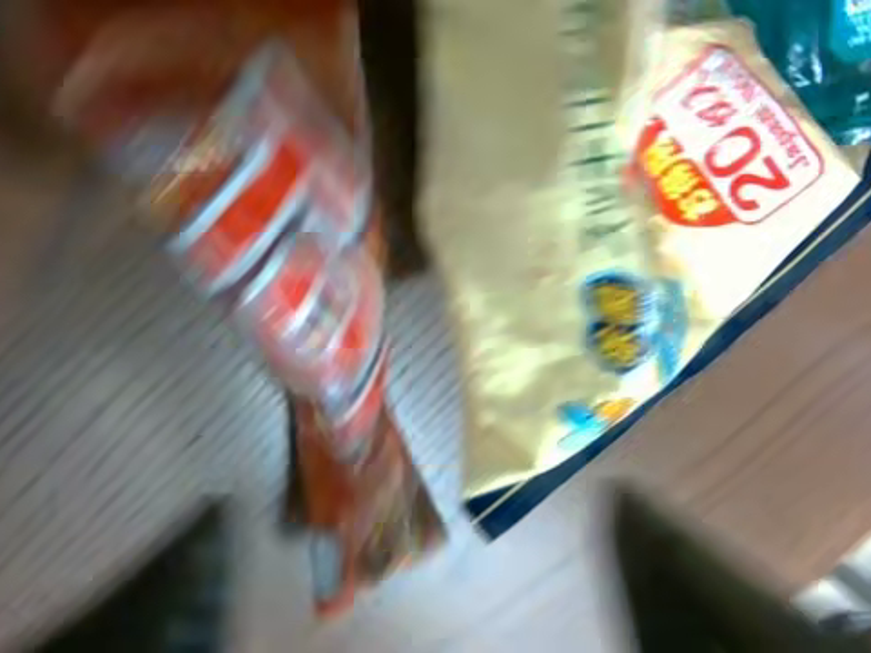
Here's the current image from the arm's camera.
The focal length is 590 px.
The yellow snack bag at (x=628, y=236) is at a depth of 9.3cm.
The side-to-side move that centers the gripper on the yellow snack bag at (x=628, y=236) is 3.5cm to the right.
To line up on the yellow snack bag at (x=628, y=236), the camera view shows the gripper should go up.
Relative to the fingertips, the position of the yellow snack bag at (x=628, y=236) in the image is higher.
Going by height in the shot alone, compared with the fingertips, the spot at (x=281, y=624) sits lower.
